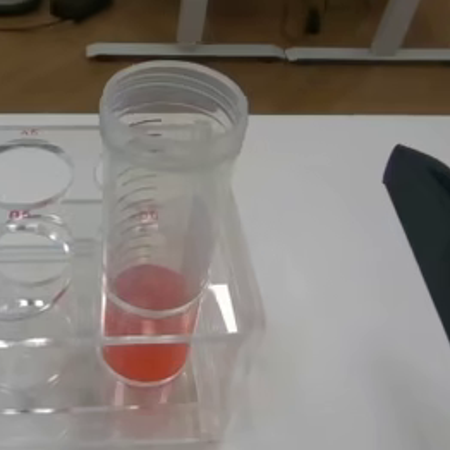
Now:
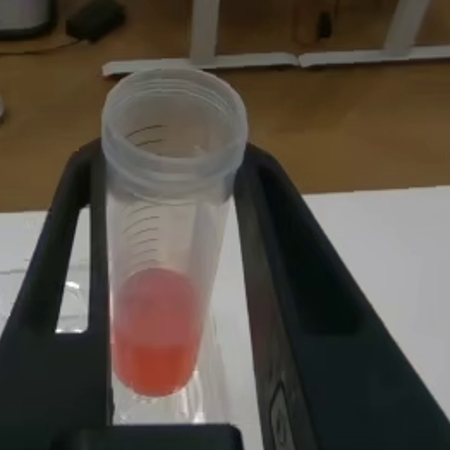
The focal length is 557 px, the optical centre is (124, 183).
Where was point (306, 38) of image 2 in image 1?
[294, 33]
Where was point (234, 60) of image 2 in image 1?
[221, 50]
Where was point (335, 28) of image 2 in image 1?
[324, 25]
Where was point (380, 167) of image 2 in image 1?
hidden
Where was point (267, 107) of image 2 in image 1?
[252, 97]
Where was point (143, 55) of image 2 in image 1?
[129, 39]
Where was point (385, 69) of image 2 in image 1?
[372, 67]
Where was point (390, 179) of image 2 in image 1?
hidden
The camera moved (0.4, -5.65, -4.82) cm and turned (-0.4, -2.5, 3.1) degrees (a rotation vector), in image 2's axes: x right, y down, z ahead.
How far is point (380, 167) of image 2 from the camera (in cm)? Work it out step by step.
Match in image 1: hidden, so can't triangulate
Depth by eye ≈ 138.8 cm
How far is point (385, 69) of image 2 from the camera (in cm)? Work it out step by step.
Match in image 1: (372, 67)
Lens distortion: small
With the camera's turn undone = (372, 67) rotated by (0.4, 2.5, -3.1) degrees = (395, 46)
Shift in y = 46 − 69 = -23 px
Pixels from centre = 46 − 183 = -137 px
Depth = (focal length × move down − pixels from centre × move ahead) / shift = (557 × (-5.65) − (-137) × (-4.82)) / (-23) = (-3147.05 − 660.34) / (-23) = -3807.39 / (-23) = 165.5 cm
